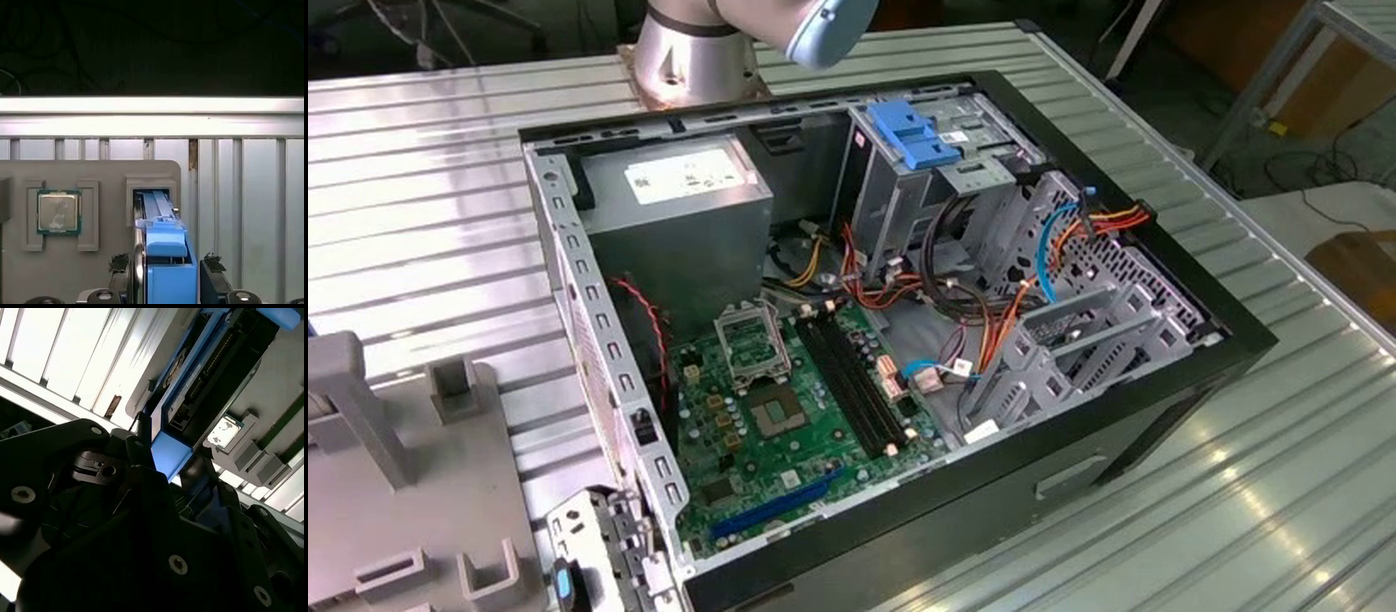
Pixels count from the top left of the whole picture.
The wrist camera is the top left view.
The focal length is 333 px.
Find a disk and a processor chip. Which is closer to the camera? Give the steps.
Disk: pixel (167, 254), depth ~ 13.6 cm
Processor chip: pixel (58, 210), depth ~ 27.6 cm
Comparison: 13.6 < 27.6
Closer: disk
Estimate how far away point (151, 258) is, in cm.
14.0
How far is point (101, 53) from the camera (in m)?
1.125
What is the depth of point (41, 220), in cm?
27.7
